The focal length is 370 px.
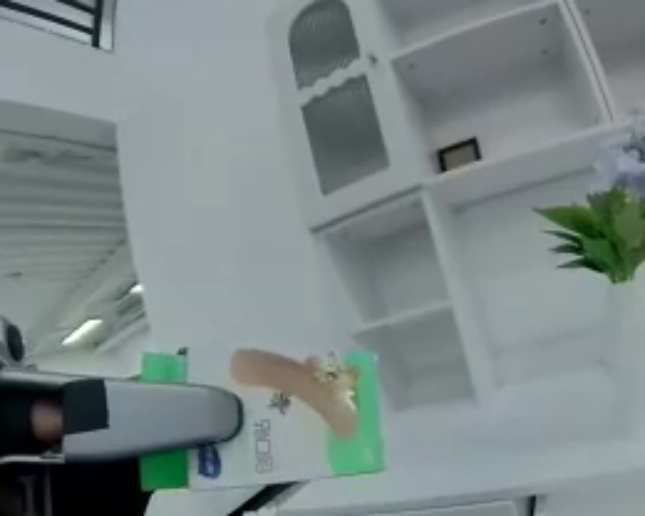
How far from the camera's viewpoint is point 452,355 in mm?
968

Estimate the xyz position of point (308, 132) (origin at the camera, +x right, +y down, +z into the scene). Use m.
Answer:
(-0.041, -0.308, 0.981)

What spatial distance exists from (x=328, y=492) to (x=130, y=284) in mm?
4118

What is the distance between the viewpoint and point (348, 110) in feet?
3.05

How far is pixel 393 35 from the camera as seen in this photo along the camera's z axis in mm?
980

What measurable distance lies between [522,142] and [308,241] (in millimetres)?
612

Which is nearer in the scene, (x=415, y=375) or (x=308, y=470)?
(x=308, y=470)

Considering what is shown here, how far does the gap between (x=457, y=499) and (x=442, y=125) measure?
964 mm

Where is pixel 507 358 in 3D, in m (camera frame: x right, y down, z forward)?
(0.482, 0.256, 0.887)

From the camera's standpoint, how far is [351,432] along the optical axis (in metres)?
0.18

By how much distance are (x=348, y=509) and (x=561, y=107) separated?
1057 millimetres

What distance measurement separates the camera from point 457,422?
67.4cm

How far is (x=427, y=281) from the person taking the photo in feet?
3.39

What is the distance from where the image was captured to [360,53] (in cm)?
91.0

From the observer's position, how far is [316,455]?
176mm

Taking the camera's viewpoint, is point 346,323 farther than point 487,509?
Yes

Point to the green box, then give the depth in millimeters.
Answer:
(264, 425), 179 millimeters

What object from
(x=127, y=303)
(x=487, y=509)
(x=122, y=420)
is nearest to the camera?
(x=122, y=420)
